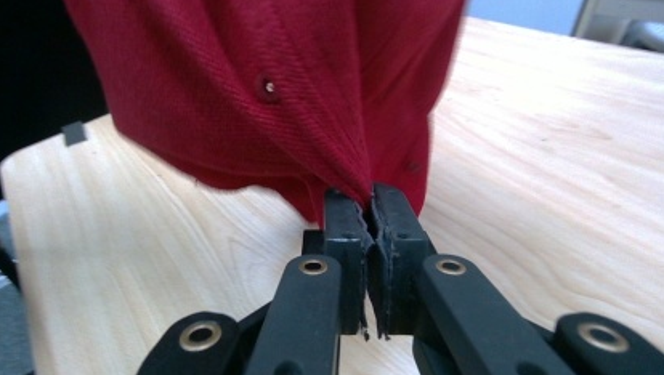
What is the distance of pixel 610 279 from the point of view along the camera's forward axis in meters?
0.19

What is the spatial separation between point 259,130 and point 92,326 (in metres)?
0.20

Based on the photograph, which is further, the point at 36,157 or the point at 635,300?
the point at 36,157

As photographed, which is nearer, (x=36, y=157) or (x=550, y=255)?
(x=550, y=255)

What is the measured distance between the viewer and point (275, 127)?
9.0 centimetres

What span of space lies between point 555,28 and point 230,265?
54.72 inches

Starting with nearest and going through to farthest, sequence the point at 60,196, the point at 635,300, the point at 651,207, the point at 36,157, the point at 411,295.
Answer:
the point at 411,295 < the point at 635,300 < the point at 651,207 < the point at 60,196 < the point at 36,157

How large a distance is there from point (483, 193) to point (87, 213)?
0.31m

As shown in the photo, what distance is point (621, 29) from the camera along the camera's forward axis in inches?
54.00

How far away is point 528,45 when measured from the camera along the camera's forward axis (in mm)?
421

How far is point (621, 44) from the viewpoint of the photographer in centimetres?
147.2

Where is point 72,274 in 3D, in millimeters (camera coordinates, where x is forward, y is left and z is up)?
(235, 178, -60)

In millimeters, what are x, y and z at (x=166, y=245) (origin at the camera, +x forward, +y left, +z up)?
(246, 118, -42)

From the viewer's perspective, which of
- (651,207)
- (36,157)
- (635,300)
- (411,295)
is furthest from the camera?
(36,157)

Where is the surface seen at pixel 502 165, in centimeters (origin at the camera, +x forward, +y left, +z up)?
(27.0, -13.2, 1.7)

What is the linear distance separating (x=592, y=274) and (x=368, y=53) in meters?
0.19

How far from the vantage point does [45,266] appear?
242 millimetres

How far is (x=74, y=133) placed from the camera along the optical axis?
0.38 metres

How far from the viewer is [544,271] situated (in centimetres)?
20.1

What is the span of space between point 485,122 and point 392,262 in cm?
27.7

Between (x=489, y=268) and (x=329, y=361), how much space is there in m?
0.18

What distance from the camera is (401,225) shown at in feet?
0.28

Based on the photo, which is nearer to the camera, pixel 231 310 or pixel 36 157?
pixel 231 310
